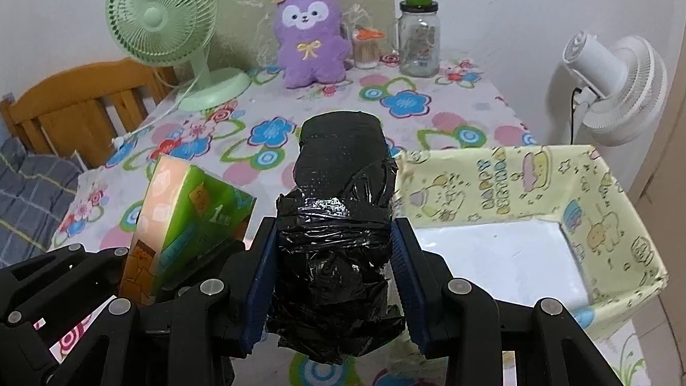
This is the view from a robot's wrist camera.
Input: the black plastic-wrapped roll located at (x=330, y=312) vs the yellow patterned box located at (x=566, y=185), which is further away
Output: the yellow patterned box
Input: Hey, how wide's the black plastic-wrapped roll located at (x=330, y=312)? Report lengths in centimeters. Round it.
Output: about 4 centimeters
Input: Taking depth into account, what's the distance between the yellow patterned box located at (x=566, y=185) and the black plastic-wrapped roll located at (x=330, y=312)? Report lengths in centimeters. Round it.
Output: about 26 centimeters
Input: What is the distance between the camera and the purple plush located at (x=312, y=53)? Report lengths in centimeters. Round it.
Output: about 57 centimeters
